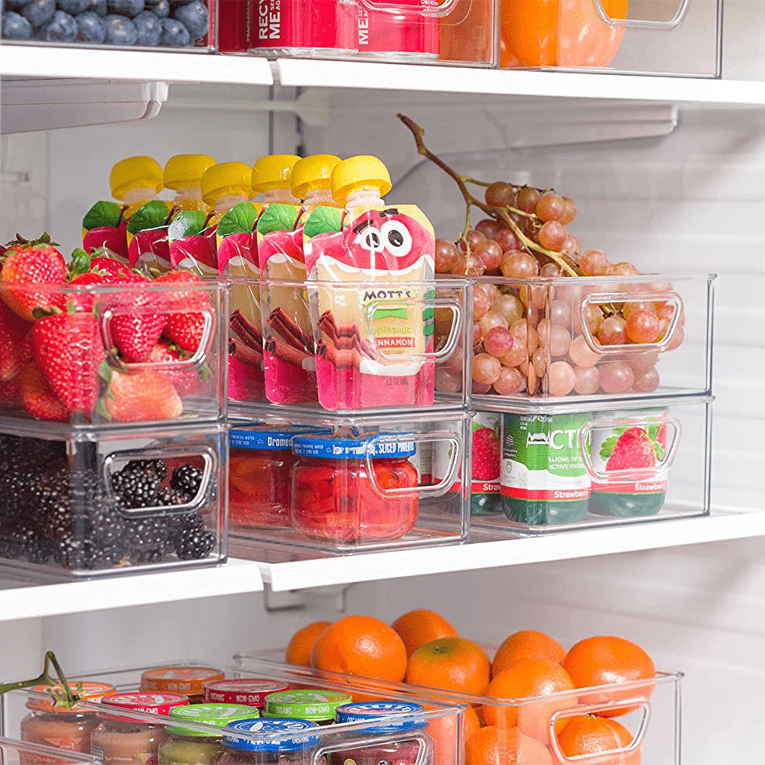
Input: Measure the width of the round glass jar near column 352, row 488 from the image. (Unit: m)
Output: It's about 0.07 m across.
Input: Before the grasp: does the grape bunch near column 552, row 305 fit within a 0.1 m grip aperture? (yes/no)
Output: no
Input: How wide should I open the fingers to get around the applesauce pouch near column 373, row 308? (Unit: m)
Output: Roughly 0.07 m.
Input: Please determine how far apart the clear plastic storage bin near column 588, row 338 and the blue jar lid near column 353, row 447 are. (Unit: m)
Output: It comes to 0.18 m.
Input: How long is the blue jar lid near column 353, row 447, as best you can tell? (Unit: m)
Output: My estimate is 0.07 m.
